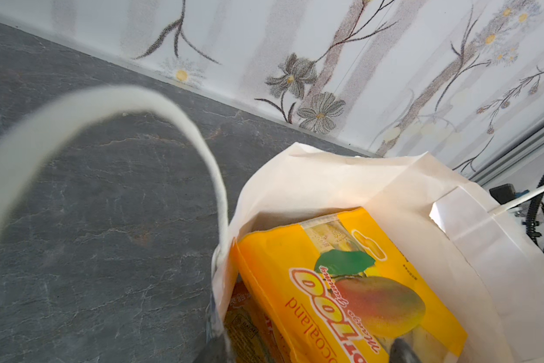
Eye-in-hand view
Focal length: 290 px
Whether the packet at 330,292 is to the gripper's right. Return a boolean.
true
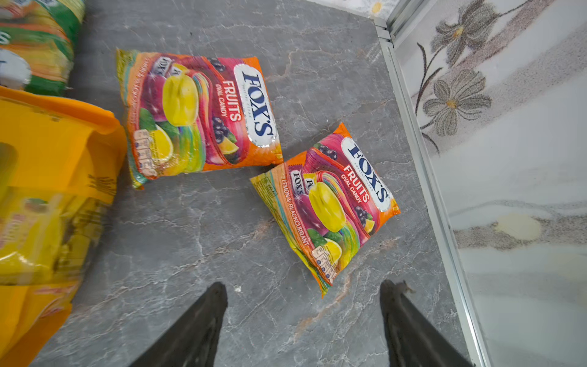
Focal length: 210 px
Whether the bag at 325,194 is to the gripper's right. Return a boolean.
true
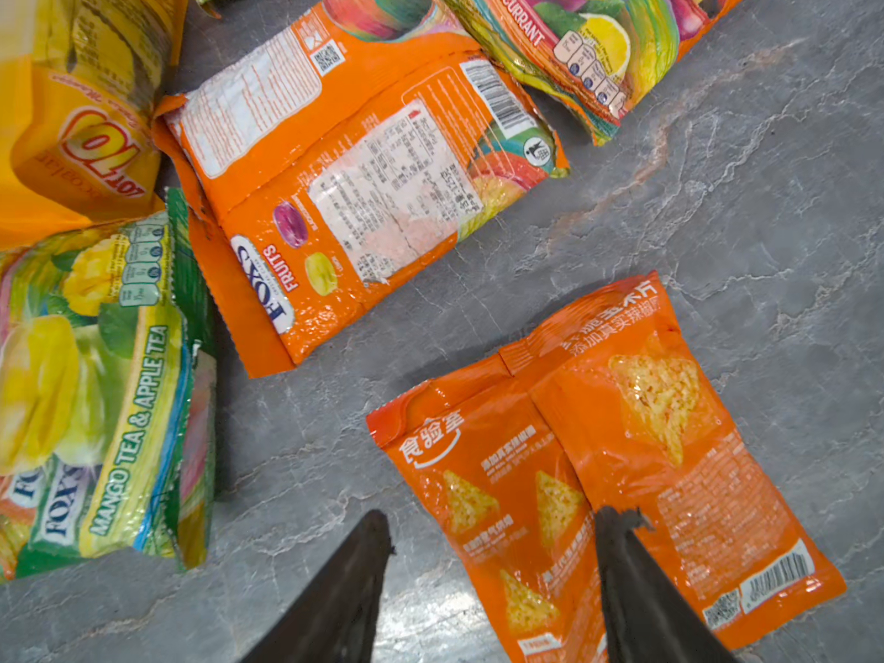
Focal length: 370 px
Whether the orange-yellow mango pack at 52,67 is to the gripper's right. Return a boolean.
false
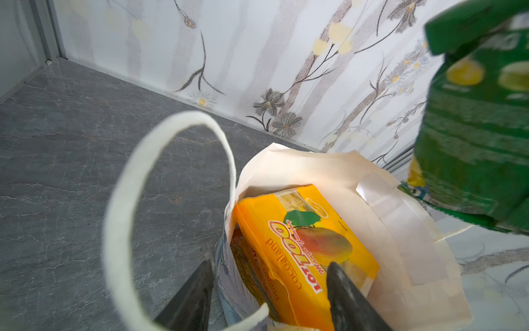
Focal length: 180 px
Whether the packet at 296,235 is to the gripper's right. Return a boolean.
true
